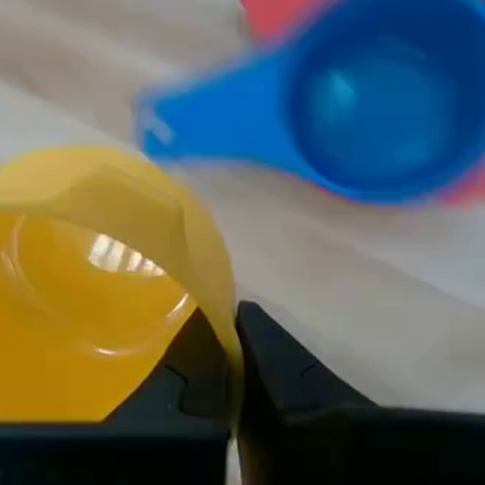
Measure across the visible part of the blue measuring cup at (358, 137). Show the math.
Real span ~ 7.2 cm
Endpoints: (303, 28), (391, 202)
Span in pixels = sqrt((391 - 303)**2 + (202 - 28)**2) = 195 px
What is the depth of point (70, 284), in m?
0.134
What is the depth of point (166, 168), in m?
0.261
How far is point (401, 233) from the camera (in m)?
0.224
